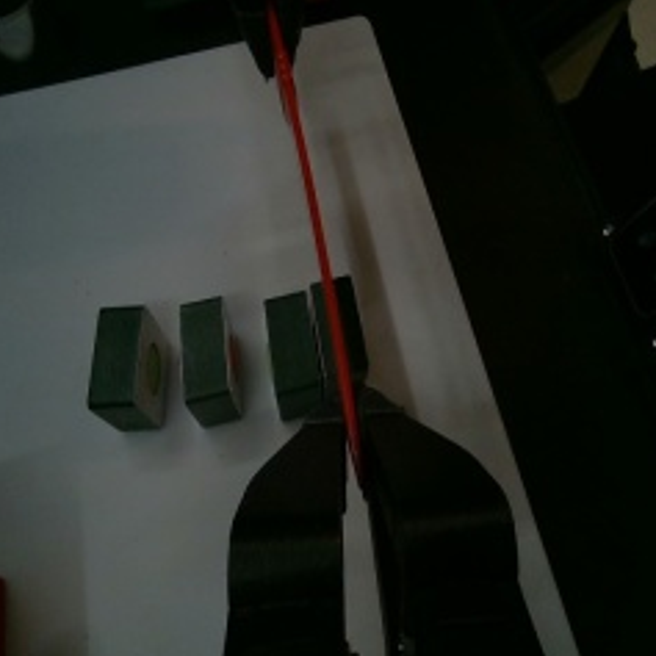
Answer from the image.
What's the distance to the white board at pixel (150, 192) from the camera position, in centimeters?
The camera is 25.2 cm from the white board at pixel (150, 192).
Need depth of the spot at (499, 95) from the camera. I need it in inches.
Maybe 10.9 in.
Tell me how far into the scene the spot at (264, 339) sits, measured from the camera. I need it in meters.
Estimated at 0.221 m.
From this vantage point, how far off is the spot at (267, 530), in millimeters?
I'd estimate 72 mm.
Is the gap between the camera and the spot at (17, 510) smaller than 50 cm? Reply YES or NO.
YES
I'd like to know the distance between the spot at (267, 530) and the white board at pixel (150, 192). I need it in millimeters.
Close to 220 mm.
